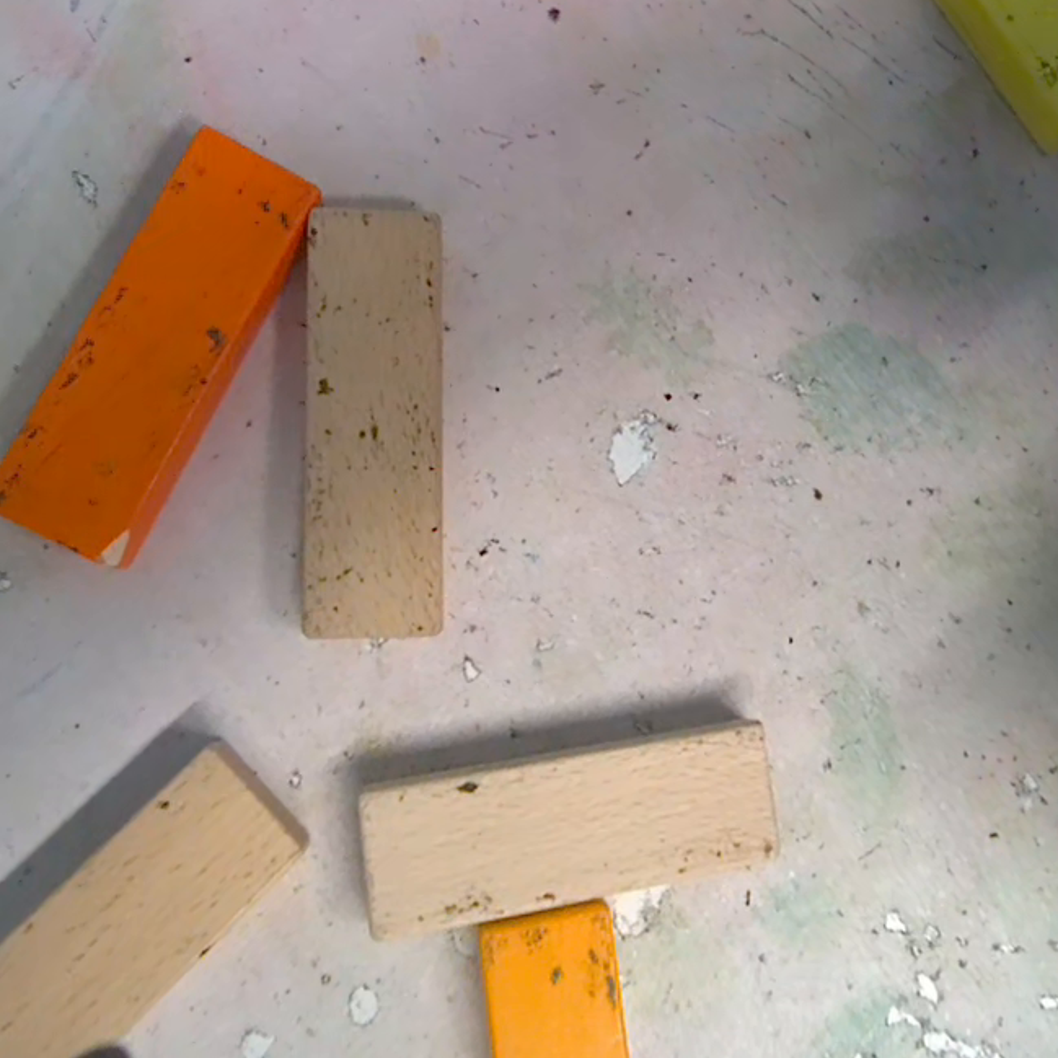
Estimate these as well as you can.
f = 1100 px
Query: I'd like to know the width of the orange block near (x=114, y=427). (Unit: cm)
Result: Approx. 3 centimetres
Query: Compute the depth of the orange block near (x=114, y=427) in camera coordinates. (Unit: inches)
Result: Approx. 9 inches
